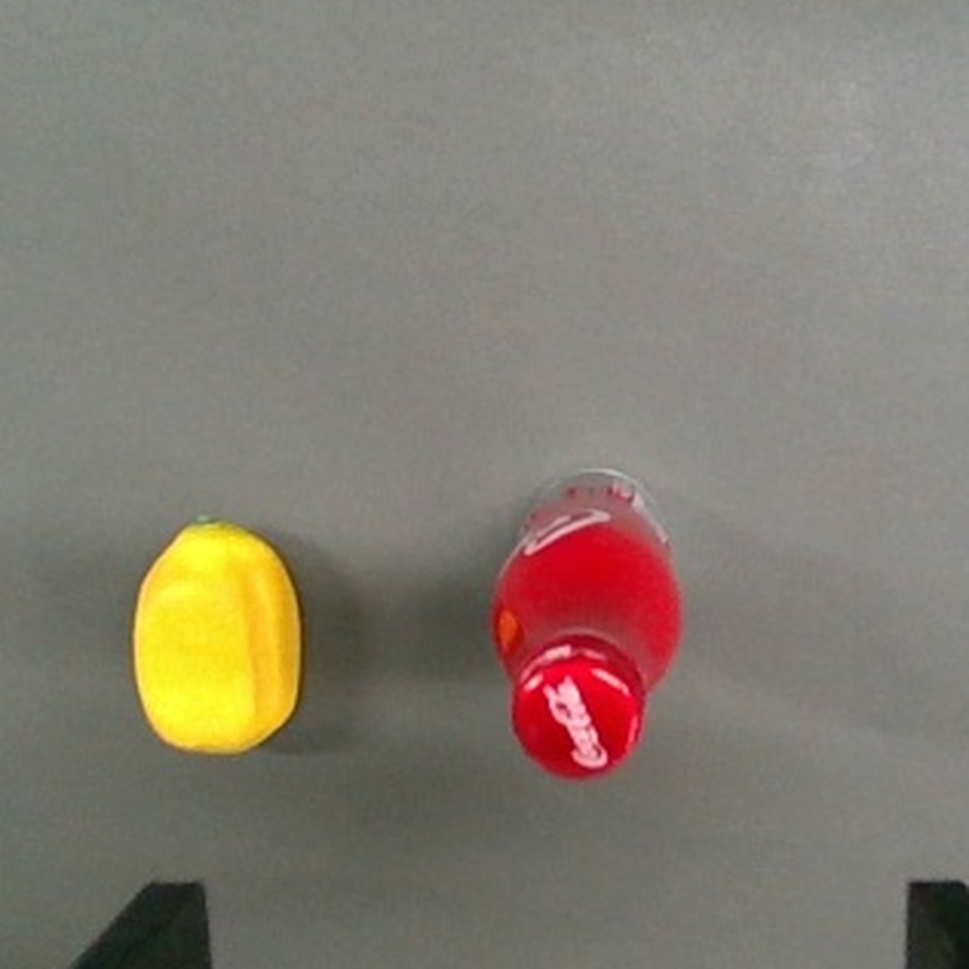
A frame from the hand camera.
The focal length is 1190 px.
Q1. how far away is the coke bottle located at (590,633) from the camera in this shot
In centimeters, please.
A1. I'd say 25.4 cm.

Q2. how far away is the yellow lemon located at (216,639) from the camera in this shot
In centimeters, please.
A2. I'd say 37.6 cm.

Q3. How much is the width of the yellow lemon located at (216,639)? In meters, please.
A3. Roughly 0.053 m.

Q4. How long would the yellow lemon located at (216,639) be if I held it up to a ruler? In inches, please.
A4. Looks like 3.0 in.

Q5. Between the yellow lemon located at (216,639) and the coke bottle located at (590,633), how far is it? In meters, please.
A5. About 0.173 m apart.

